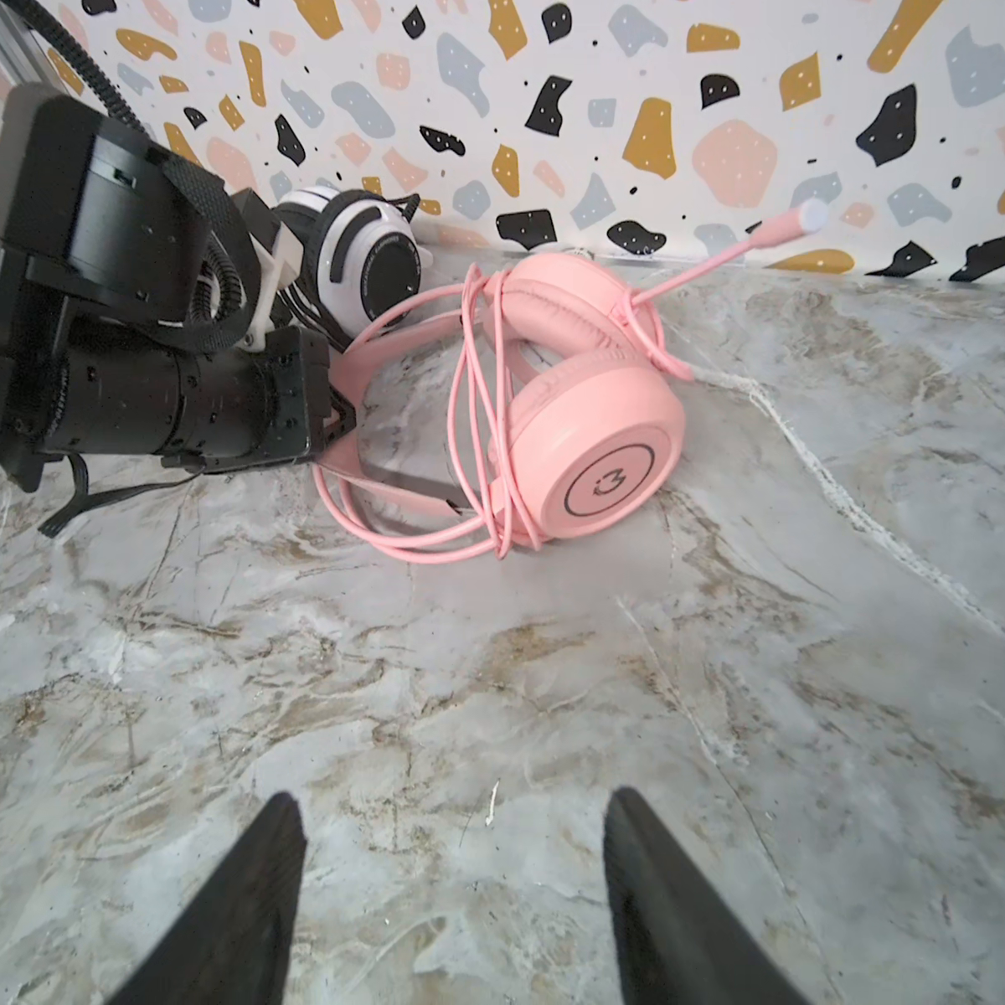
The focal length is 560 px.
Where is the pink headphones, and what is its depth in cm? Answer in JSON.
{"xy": [575, 458], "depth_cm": 26.6}
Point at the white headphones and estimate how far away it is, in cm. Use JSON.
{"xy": [363, 263], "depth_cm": 40.9}
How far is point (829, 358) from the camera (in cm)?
37.2
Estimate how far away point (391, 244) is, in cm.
42.0
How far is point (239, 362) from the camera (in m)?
0.293
